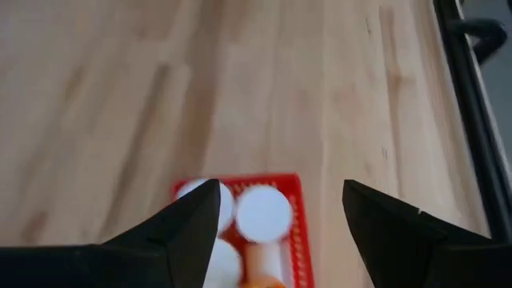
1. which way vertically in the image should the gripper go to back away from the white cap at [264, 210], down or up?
up
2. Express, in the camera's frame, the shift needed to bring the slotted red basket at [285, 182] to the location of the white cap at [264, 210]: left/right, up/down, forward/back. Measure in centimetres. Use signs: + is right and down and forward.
-1.9, +1.9, -2.4
